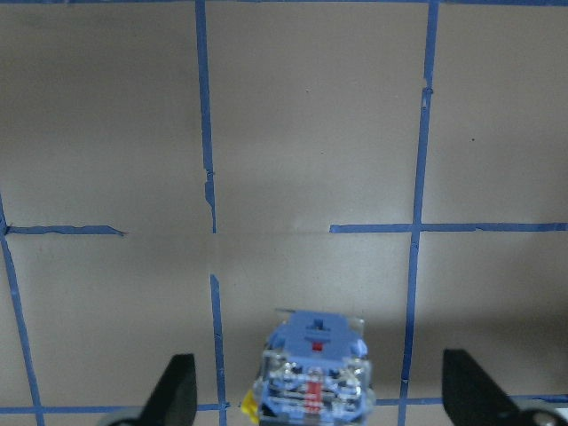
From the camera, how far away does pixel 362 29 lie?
0.42m

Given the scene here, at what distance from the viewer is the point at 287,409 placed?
0.473 feet

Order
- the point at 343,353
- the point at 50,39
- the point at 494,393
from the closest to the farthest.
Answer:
the point at 494,393 < the point at 343,353 < the point at 50,39

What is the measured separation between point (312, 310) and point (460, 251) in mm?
189

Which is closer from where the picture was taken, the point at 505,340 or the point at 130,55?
the point at 130,55

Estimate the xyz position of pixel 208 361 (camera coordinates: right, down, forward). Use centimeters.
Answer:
(-9.8, 18.7, 51.9)

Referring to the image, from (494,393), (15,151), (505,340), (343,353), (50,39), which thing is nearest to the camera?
(494,393)

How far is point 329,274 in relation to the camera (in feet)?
1.62

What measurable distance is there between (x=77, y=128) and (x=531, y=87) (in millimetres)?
490

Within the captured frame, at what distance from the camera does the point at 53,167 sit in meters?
0.45

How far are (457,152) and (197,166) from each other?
0.29 metres

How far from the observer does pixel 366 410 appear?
14.9cm

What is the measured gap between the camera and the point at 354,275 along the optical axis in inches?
19.45

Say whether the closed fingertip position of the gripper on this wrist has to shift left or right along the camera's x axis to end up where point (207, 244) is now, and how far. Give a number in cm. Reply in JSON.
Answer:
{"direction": "left", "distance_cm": 10.3}

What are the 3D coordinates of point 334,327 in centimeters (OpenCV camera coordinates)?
(1.9, 4.4, 16.0)

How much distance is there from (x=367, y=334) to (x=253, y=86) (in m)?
0.33

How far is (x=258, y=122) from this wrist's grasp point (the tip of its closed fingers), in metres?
0.33

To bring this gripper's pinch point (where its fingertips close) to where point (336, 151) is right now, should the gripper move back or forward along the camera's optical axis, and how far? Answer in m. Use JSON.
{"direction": "forward", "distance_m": 0.296}

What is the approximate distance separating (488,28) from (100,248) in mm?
487

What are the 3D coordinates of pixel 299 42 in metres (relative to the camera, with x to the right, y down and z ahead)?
(0.014, -0.177, 0.427)

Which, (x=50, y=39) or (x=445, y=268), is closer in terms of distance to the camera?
(x=50, y=39)

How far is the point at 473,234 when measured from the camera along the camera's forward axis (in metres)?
0.48

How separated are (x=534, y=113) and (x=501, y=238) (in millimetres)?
145

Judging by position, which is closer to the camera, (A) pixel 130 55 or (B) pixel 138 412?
(A) pixel 130 55

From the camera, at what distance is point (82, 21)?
41.6cm

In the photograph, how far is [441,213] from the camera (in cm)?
47.8

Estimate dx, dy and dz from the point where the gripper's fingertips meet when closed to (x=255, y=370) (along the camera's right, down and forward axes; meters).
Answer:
(-0.051, 0.142, 0.363)
